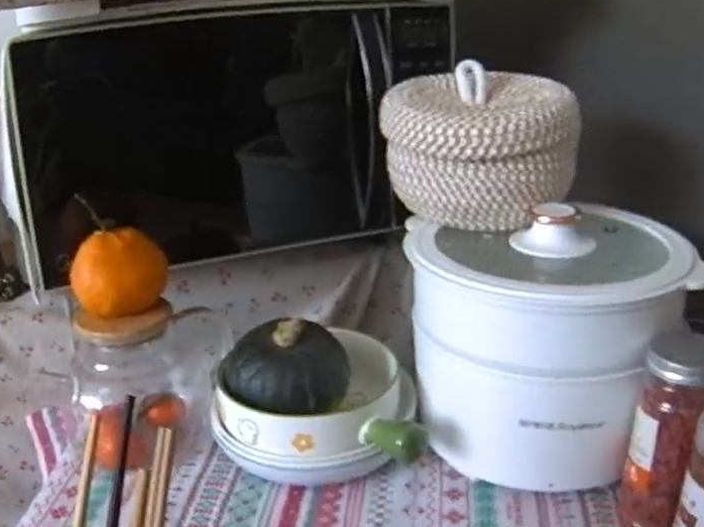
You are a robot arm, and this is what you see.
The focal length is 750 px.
Query: If this photo were printed across a two-page spread, which page would the white pot near (544,344) be on, right or left?
[A] right [B] left
Result: [A]
Query: If the image were rotated a full 360 degrees, which side would the white pot near (544,344) be on, right or left?
[A] right [B] left
Result: [A]
